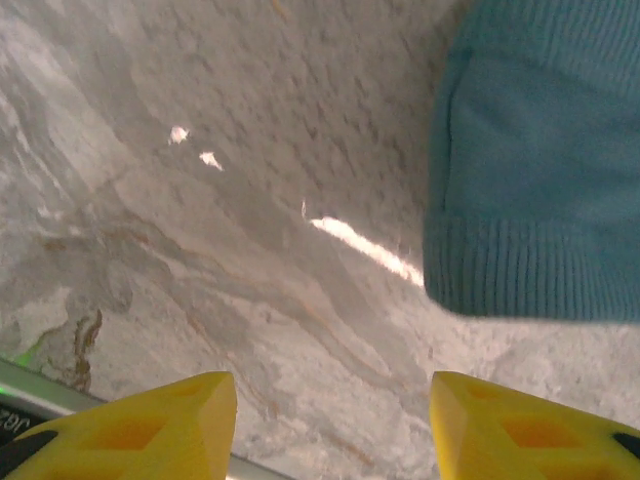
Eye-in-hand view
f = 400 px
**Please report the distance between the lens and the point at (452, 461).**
roughly 7.7 cm

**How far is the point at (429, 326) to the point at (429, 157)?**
roughly 5.5 cm

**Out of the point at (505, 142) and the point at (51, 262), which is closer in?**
the point at (505, 142)

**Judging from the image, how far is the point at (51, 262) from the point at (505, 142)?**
roughly 13.2 cm

